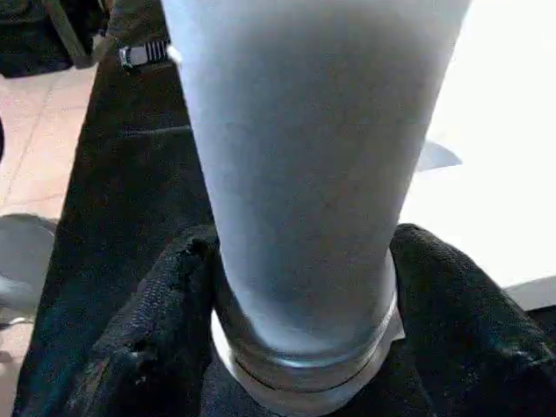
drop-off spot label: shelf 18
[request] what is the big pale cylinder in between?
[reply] it's between the two dark gripper fingers.
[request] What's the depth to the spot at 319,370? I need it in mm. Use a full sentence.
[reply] The spot at 319,370 lies at roughly 94 mm from the camera.
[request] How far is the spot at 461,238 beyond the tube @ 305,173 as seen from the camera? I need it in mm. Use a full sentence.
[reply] Along the viewing axis, the spot at 461,238 lies beyond the tube @ 305,173 by 98 mm.
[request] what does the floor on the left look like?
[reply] light pinkish tiles
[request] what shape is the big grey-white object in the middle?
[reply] it's a long cylinder with a rounded end.
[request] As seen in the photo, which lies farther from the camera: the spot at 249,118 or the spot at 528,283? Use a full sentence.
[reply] Checking the spot at 249,118 against the spot at 528,283, the farther from the camera turns out to be the spot at 528,283.
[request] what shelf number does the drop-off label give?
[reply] the label says shelf 18.
